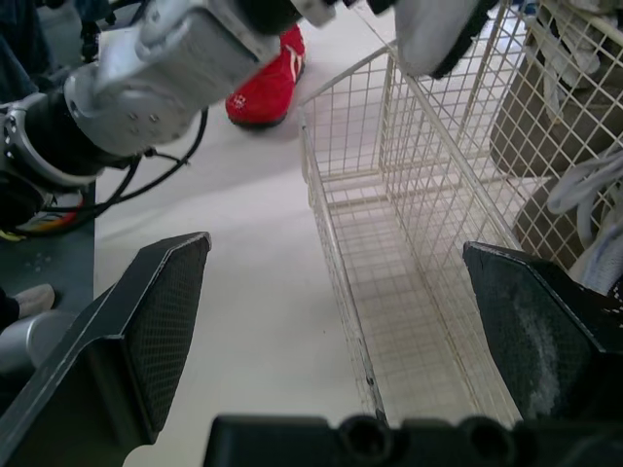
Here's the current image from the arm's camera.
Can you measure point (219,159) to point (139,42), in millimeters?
~206 mm
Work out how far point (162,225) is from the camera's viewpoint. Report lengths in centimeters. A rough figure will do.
~34 cm
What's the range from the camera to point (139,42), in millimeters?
~185 mm
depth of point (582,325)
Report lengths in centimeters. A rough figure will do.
~6 cm
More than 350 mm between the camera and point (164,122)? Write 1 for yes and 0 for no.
0
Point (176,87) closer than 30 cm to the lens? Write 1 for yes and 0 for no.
1
